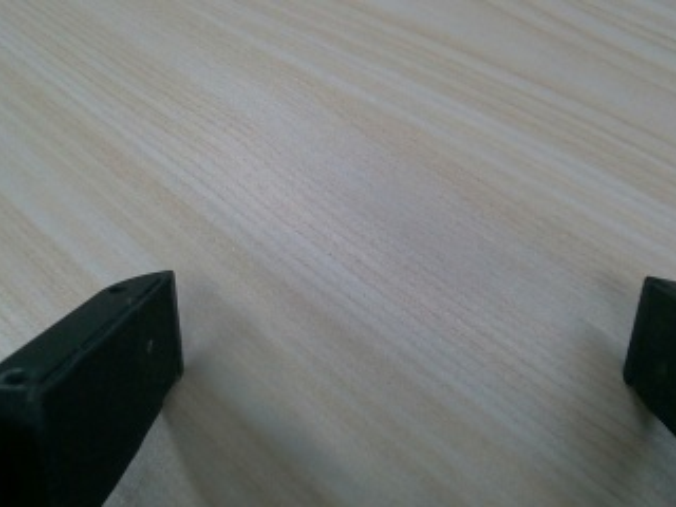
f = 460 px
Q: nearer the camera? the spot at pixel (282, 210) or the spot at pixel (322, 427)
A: the spot at pixel (322, 427)
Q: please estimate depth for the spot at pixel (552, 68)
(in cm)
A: 13.5 cm
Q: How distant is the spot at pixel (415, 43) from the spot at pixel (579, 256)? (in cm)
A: 8.2 cm
